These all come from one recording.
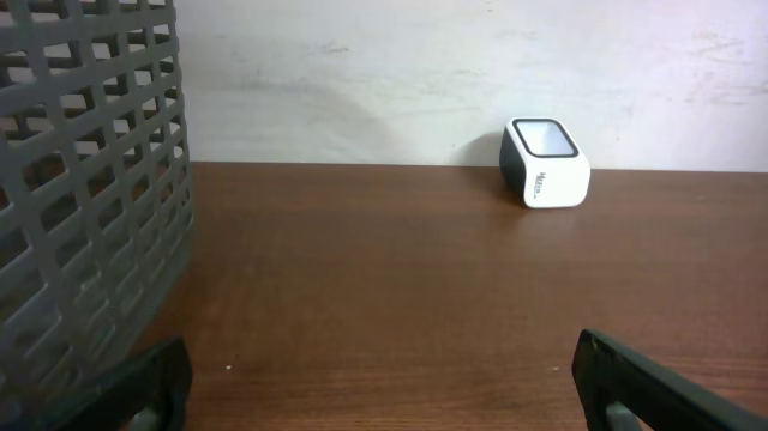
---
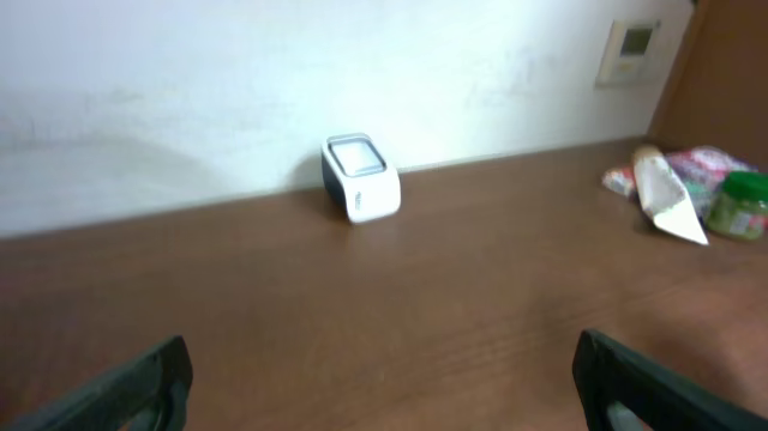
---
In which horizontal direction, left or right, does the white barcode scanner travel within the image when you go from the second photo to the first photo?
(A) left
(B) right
(B) right
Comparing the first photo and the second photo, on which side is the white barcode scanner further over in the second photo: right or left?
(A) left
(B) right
(A) left
